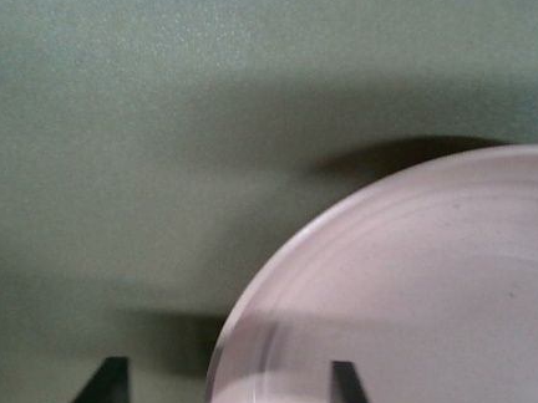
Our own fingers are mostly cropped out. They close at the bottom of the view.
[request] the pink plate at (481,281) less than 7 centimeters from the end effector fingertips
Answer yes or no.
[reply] No
